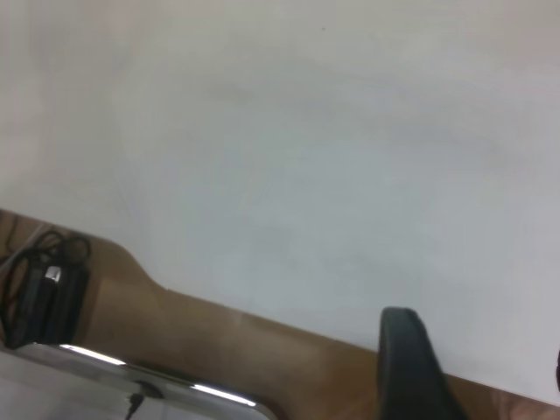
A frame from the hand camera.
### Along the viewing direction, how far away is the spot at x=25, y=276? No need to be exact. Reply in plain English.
The z-distance from the camera to the spot at x=25, y=276 is 132 centimeters.

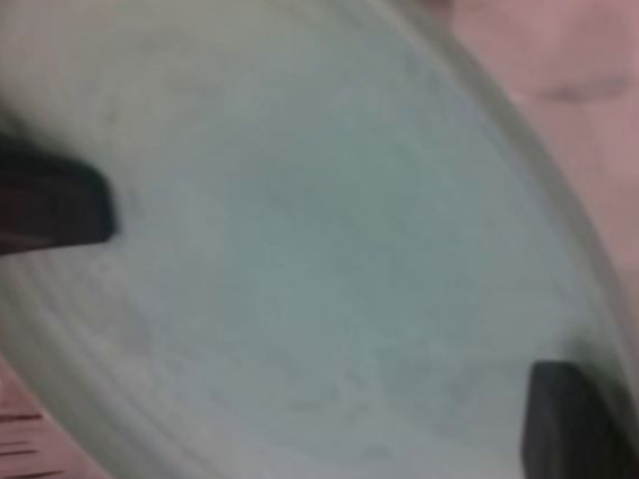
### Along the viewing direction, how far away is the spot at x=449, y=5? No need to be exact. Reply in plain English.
The z-distance from the camera to the spot at x=449, y=5 is 30 centimeters.

